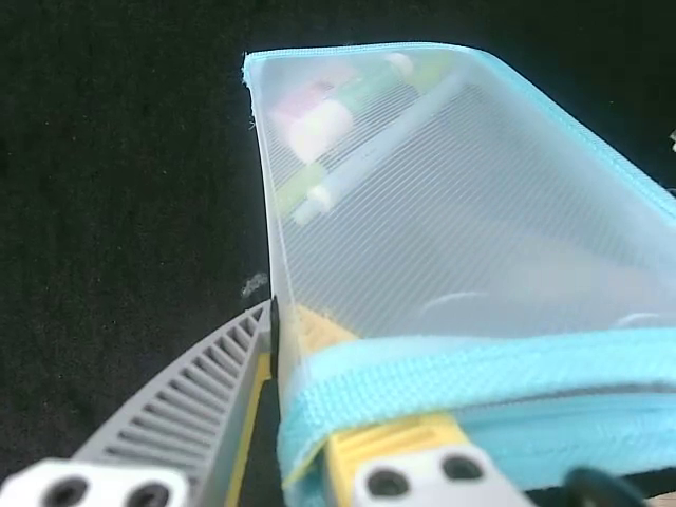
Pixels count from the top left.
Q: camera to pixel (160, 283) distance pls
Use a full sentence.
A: The camera sees pixel (160, 283) at a depth of 11.4 inches.
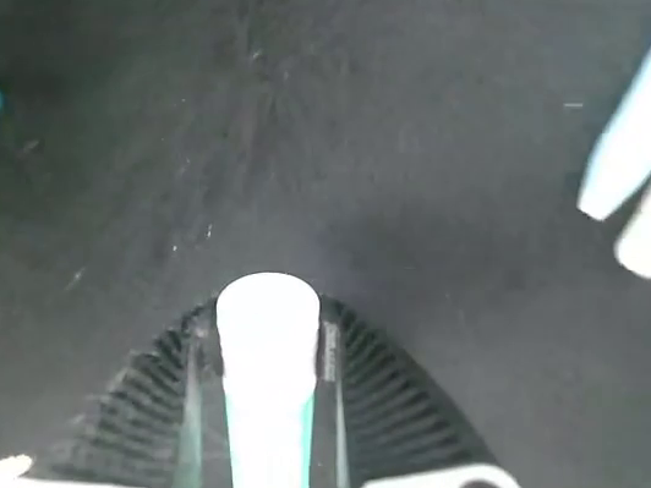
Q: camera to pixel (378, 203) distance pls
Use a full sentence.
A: The camera sees pixel (378, 203) at a depth of 5.4 inches.
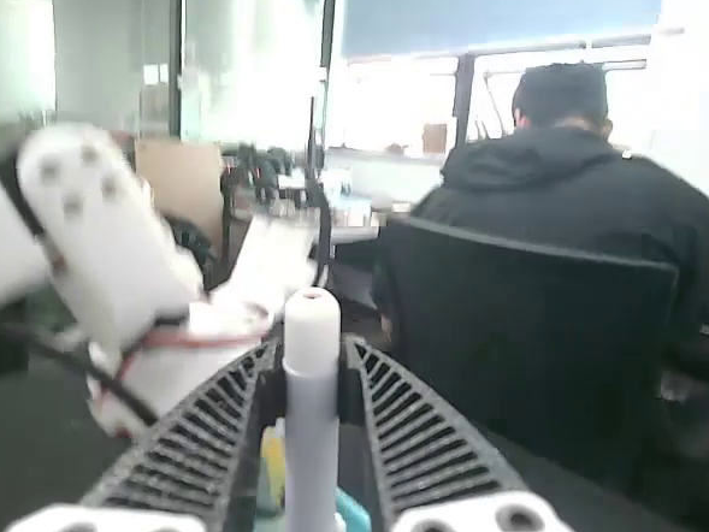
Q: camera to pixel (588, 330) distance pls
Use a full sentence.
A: The camera sees pixel (588, 330) at a depth of 24.4 inches.
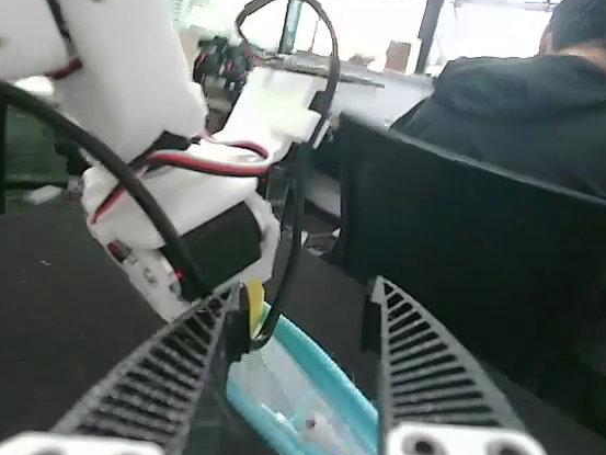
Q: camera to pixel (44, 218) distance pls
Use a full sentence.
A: The camera sees pixel (44, 218) at a depth of 23.2 inches.
